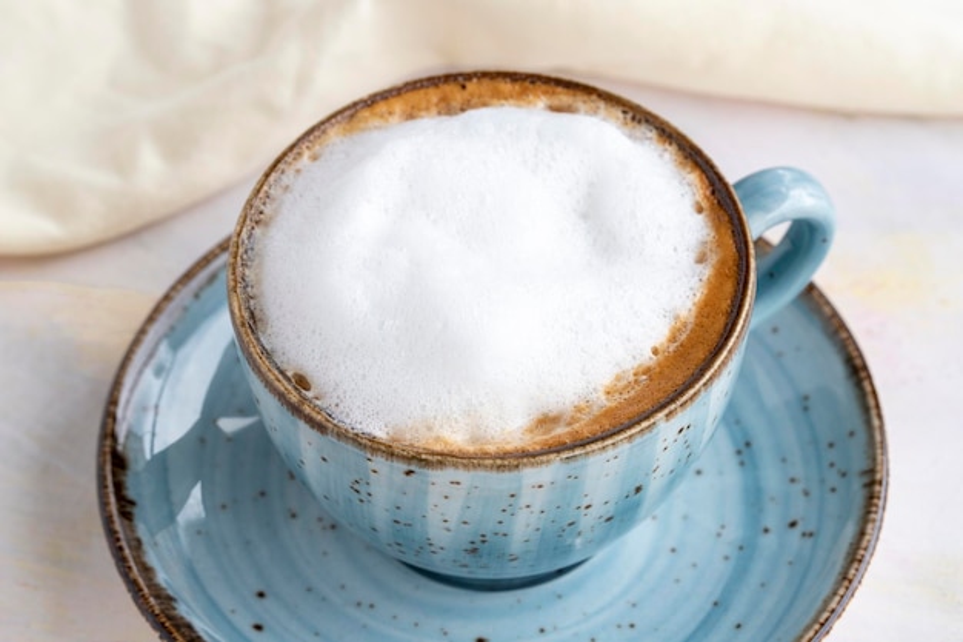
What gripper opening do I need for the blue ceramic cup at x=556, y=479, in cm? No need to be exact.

9 centimetres

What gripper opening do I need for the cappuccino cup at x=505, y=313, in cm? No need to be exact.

9 centimetres

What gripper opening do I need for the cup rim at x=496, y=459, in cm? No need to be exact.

9 centimetres

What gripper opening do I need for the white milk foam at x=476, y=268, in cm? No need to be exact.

8 centimetres

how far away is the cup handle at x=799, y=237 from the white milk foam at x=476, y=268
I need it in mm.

76 millimetres

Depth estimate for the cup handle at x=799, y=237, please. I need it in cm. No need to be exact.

39 centimetres

